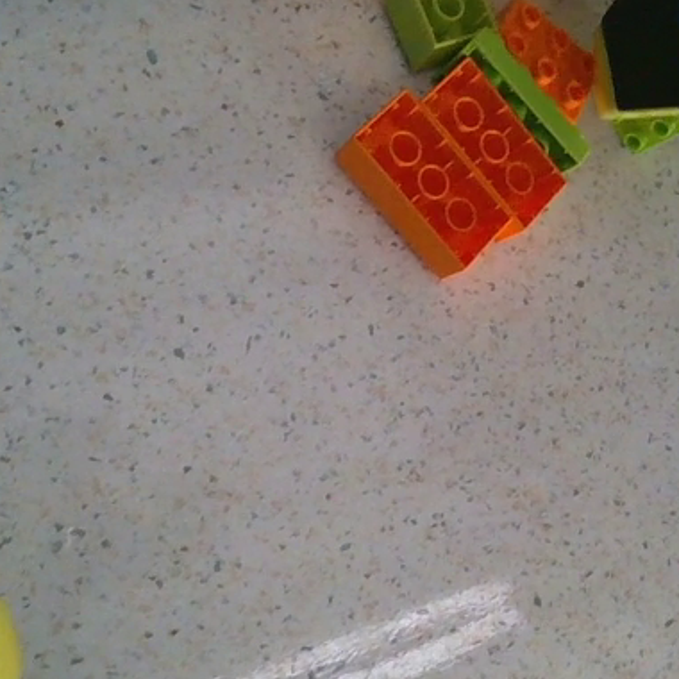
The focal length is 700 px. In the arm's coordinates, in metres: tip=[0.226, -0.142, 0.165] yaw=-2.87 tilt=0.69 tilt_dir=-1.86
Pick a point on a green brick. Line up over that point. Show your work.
Green brick: at (438, 2)
Going straight down, the gripper lands at: (175, 528)
Error right in the picture ≈ 0.092 m
Error up in the picture ≈ 0.202 m
Picture right, in the arm's axes = (cos(yaw), sin(yaw)) = (cos(-2.87), sin(-2.87)) = (-0.963, -0.268)
Picture up, in the arm's axes = (-sin(yaw), cos(yaw)) = (0.268, -0.963)
Move = error right · picture right + error up · picture up = 0.092 · (-0.963, -0.268) + 0.202 · (0.268, -0.963) = (-0.034, -0.219) m
Goal = tip + move = (0.226, -0.142) + (-0.034, -0.219) = (0.192, -0.361) m
Distance to move = √((-0.034)² + (-0.219)²) = 0.222 m
Already lined up (within 0.02 m)? 0.222 ≥ 0.02, so no
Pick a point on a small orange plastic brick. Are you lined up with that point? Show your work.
Small orange plastic brick: at (465, 100)
Going straight down, the gripper lands at: (175, 528)
Error right in the picture ≈ 0.100 m
Error up in the picture ≈ 0.160 m
Picture right, in the arm's axes = (cos(yaw), sin(yaw)) = (cos(-2.87), sin(-2.87)) = (-0.963, -0.268)
Picture up, in the arm's axes = (-sin(yaw), cos(yaw)) = (0.268, -0.963)
Move = error right · picture right + error up · picture up = 0.100 · (-0.963, -0.268) + 0.160 · (0.268, -0.963) = (-0.053, -0.181) m
Goal = tip + move = (0.226, -0.142) + (-0.053, -0.181) = (0.173, -0.323) m
Distance to move = √((-0.053)² + (-0.181)²) = 0.189 m
Lined up (within 0.02 m)? 0.189 ≥ 0.02, so no
